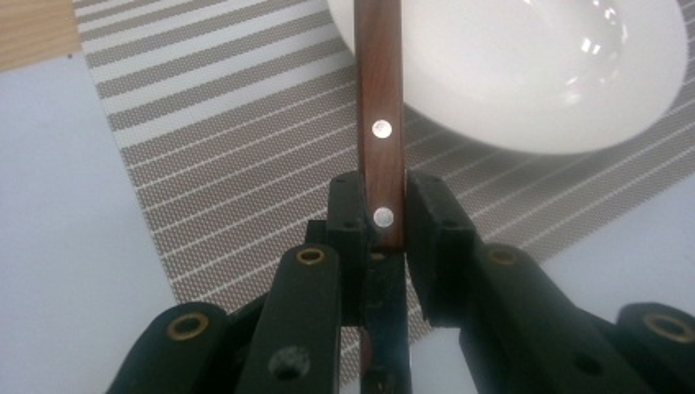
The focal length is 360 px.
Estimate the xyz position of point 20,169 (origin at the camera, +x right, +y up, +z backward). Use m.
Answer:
(-0.162, 0.013, -0.175)

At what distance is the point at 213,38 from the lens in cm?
21.4

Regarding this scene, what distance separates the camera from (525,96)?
0.682 ft

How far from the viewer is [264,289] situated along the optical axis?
166 mm

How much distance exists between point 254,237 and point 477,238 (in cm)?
12.2

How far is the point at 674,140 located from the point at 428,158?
16.5 cm

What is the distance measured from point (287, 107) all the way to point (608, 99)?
0.590 ft

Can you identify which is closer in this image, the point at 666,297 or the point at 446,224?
the point at 446,224

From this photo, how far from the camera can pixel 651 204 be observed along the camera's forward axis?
20.7 cm

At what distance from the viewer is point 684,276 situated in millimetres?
193

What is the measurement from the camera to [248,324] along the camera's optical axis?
0.07m

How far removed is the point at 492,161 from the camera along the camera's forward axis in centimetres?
20.4

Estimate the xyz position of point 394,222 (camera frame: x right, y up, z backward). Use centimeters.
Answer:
(1.4, -0.7, -9.9)

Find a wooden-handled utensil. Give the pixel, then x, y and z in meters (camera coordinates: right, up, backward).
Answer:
[381, 123], at (0.010, 0.021, -0.102)

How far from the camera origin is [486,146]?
206 mm

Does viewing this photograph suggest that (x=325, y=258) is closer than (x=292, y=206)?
Yes

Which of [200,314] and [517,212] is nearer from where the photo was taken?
[200,314]

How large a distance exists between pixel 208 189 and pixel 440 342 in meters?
0.14
